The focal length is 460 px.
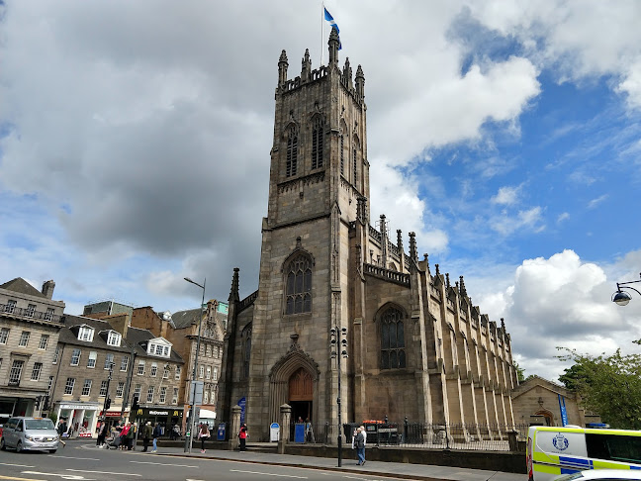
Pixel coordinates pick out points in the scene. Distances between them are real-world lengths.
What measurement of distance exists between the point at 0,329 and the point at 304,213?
98.3 feet

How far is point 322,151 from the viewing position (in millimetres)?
34906

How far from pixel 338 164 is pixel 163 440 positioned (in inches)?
868

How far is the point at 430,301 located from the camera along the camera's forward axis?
31359 mm

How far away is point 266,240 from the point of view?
34.2 m

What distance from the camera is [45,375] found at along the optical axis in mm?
43094

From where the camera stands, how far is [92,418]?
47.4m

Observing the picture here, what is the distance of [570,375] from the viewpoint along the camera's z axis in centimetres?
7912

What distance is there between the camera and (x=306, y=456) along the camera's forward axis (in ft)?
73.5

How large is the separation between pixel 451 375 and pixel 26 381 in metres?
37.3

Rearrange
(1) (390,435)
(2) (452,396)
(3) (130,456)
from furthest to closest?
(2) (452,396) > (1) (390,435) > (3) (130,456)

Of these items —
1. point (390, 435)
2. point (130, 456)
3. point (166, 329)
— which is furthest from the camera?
point (166, 329)

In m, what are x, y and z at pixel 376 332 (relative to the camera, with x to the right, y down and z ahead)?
(3.64, 5.95, 29.81)

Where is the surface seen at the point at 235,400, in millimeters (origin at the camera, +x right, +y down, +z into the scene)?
(-5946, 11231, 32219)

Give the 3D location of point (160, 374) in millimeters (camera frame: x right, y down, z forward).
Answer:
(-19107, 16031, 54812)

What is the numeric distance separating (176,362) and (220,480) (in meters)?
47.5

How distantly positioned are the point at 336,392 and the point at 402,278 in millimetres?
8484

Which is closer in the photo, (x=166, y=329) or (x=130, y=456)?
(x=130, y=456)

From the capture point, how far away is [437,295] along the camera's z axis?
3422cm

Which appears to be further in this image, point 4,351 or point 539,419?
point 4,351

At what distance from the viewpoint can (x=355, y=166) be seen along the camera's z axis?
37750 millimetres

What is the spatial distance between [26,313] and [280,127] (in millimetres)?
29840
